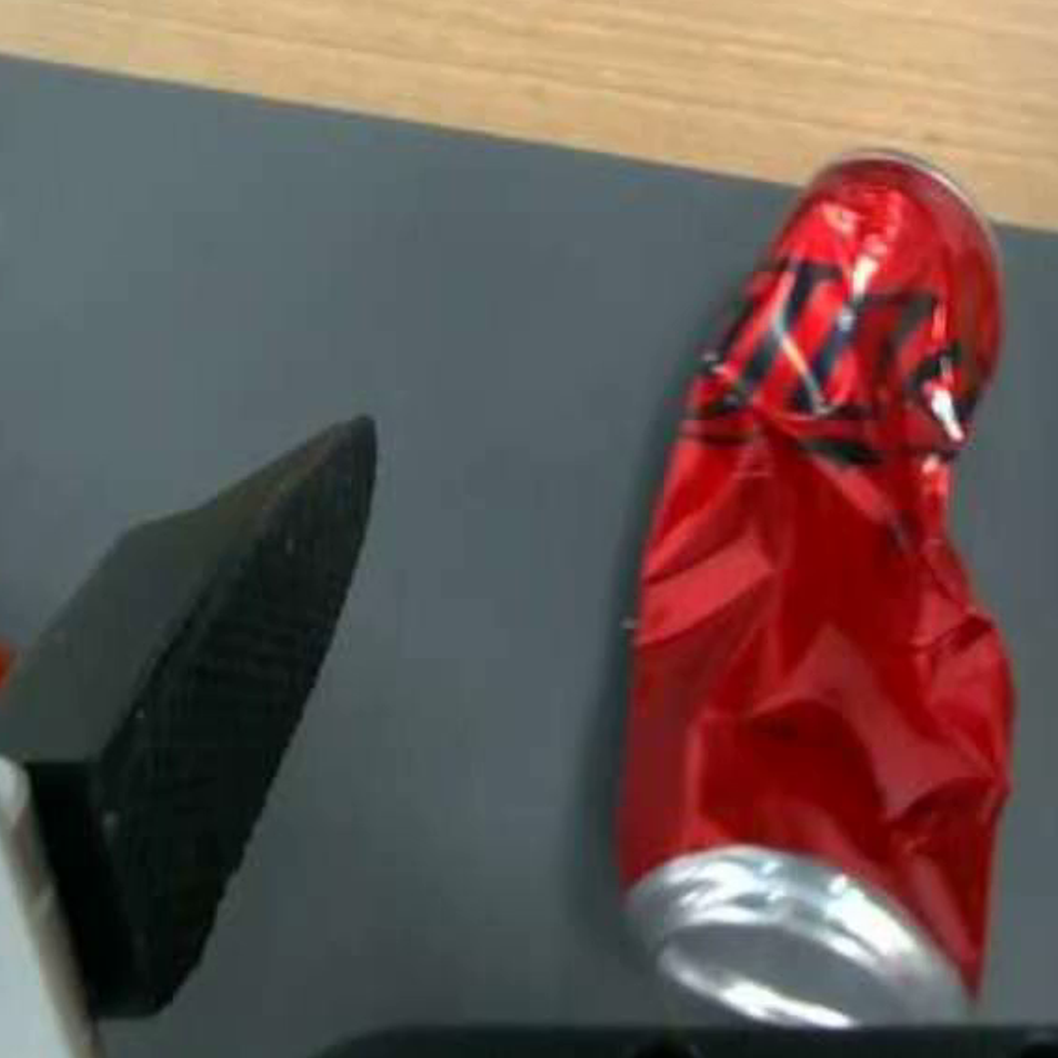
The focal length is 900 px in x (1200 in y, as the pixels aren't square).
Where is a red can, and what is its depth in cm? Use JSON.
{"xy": [822, 677], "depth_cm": 16.1}
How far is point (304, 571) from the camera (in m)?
0.102
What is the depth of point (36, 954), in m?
0.061
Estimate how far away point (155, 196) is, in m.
0.262
